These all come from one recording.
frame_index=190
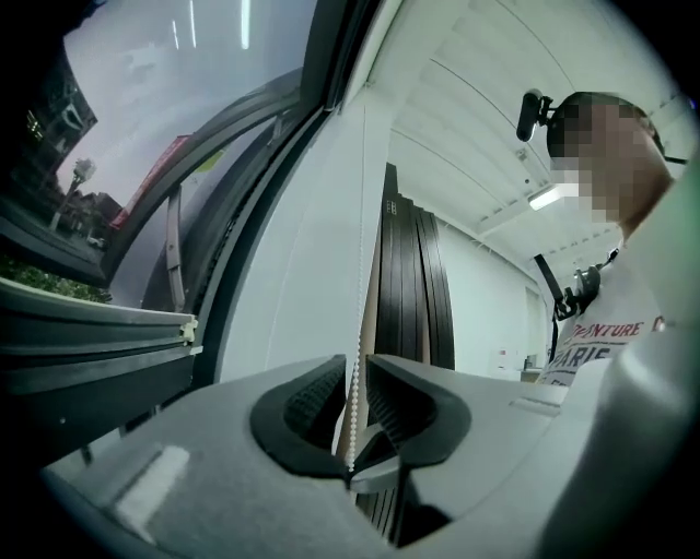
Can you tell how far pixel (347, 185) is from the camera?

approximately 411 millimetres

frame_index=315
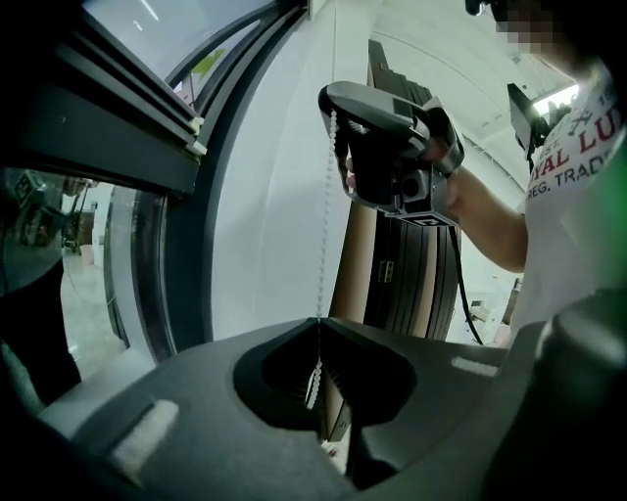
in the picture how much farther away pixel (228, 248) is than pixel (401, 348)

approximately 198 millimetres

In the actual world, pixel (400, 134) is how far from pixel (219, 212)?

approximately 296 millimetres

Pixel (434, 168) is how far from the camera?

approximately 109 millimetres

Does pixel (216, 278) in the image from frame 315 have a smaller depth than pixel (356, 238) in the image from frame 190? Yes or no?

yes

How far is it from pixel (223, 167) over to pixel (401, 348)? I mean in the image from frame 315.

approximately 339 millimetres

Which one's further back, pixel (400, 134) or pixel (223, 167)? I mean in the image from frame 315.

pixel (223, 167)

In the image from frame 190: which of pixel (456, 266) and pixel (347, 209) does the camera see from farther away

pixel (456, 266)

